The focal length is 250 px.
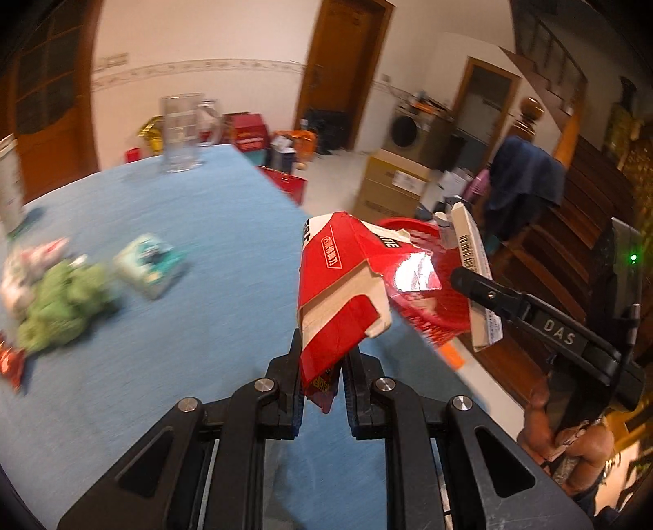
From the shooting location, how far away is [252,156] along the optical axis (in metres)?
1.64

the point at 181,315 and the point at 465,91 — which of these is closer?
the point at 181,315

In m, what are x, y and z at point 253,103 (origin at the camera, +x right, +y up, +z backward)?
(-0.639, 1.500, -1.818)

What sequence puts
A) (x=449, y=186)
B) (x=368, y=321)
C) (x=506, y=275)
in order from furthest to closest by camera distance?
1. (x=449, y=186)
2. (x=506, y=275)
3. (x=368, y=321)

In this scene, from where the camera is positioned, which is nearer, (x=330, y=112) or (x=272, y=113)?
(x=272, y=113)

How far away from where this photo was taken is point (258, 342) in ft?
0.67

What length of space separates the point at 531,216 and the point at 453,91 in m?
3.19

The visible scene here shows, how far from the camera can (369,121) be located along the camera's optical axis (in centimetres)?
281.0

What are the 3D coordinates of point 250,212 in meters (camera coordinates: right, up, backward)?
(-0.105, 0.083, -0.338)

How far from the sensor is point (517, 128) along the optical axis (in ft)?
2.42

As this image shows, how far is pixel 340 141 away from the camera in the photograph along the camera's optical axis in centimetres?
284.7

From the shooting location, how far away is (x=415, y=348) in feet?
0.76

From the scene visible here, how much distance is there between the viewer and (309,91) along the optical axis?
217.3 cm

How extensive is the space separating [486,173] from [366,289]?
2404 mm

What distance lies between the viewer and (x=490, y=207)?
842 millimetres

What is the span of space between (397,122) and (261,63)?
2.07m

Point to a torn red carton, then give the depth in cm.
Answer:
(347, 285), 8.3 cm

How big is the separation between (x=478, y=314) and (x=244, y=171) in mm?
441
